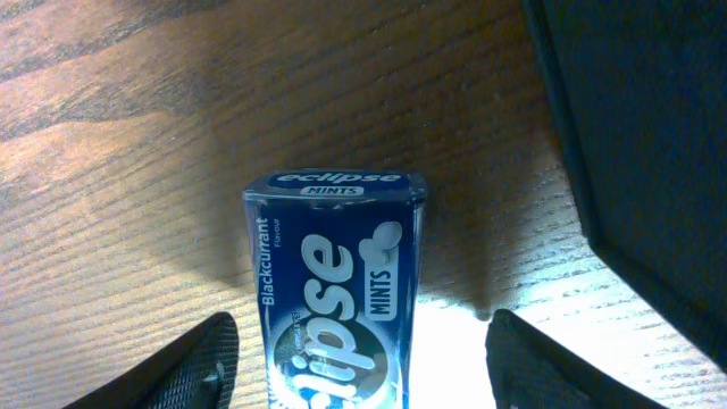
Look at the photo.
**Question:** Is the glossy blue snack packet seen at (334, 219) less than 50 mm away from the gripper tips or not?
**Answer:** yep

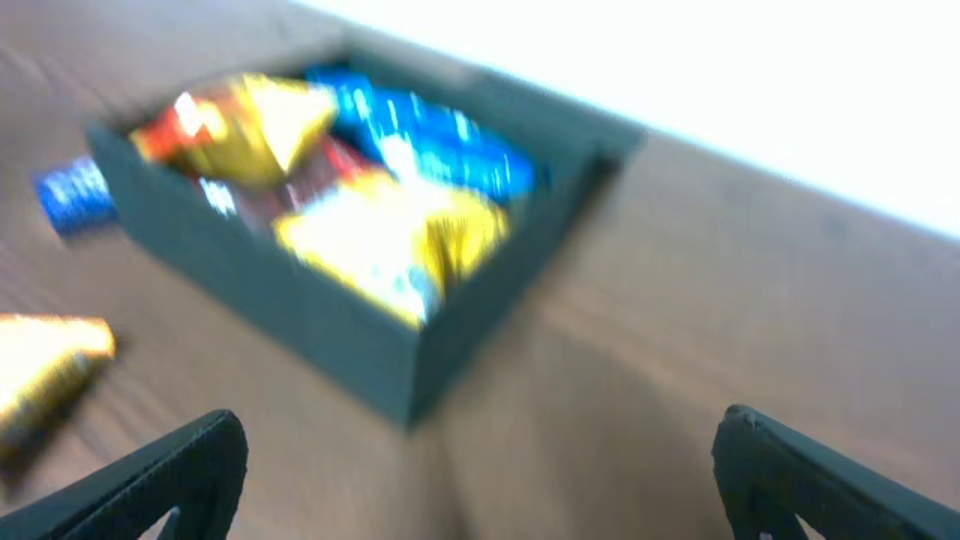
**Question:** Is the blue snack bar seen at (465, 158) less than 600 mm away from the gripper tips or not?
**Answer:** yep

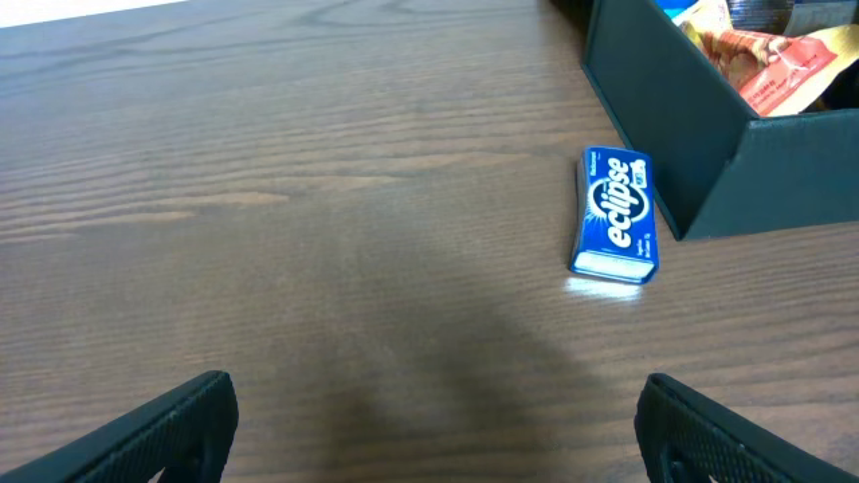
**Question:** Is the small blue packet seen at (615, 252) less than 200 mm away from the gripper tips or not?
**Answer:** yep

